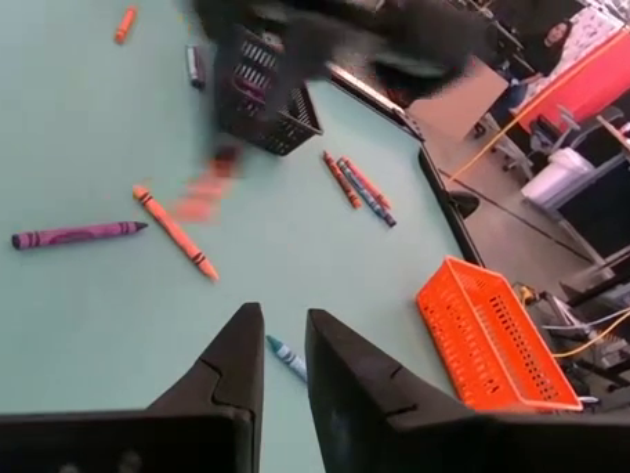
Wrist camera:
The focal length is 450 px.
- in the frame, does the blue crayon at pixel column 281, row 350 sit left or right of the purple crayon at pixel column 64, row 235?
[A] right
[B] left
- A
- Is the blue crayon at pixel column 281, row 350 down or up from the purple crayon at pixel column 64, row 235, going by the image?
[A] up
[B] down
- B
